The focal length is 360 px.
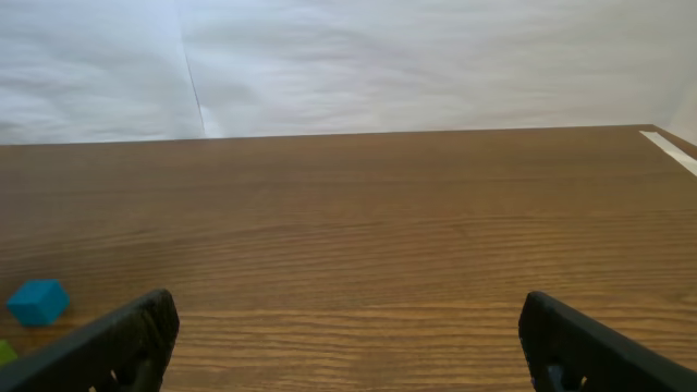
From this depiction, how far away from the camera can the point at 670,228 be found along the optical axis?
39.6 centimetres

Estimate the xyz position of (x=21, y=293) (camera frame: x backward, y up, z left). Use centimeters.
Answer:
(-30.5, -8.1, 28.0)

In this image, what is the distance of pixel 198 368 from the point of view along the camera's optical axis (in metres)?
0.270

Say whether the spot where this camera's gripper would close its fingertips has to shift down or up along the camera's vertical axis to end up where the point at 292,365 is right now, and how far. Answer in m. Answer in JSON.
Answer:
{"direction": "down", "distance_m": 0.095}

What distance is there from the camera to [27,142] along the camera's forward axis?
64.7cm

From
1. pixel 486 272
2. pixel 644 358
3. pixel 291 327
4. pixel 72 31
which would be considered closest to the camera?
pixel 644 358

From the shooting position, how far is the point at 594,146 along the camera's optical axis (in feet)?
1.895

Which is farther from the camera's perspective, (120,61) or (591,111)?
(591,111)

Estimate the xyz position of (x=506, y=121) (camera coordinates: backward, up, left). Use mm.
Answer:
(-646, 143, -291)

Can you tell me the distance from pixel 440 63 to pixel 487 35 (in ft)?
0.266

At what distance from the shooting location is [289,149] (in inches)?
23.55

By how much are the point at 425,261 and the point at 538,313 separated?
0.278m

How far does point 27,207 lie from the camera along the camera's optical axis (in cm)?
47.0

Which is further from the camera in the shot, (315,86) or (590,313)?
(315,86)

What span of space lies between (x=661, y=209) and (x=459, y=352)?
1.137 feet

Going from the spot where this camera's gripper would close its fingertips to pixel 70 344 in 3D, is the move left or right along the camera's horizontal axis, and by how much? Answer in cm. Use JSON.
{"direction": "left", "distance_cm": 5.5}

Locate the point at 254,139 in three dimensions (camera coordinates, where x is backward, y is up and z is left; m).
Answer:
(-0.637, 0.107, 0.165)

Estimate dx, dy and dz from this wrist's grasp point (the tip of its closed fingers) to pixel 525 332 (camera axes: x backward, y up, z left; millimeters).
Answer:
(5, -5, -47)

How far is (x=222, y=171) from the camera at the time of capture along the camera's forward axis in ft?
1.775

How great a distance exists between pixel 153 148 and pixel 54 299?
0.365m

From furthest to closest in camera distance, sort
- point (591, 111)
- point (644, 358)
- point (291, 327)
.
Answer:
point (591, 111) > point (291, 327) > point (644, 358)

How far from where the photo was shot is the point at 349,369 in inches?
10.48

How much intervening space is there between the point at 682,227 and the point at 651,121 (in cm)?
35.7

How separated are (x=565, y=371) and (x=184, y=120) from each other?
26.41 inches

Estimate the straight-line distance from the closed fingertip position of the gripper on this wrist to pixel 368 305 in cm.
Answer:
22.7

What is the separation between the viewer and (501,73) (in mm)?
595
